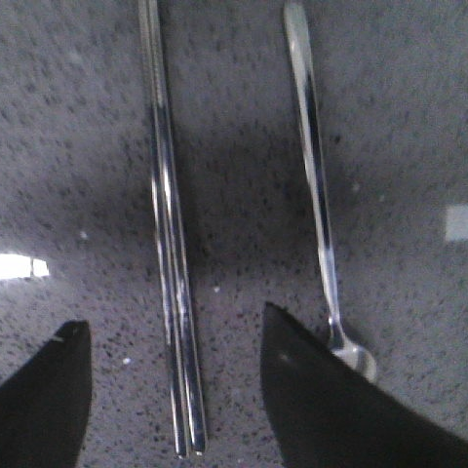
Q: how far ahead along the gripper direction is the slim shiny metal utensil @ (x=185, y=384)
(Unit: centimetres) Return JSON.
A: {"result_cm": 6.5}
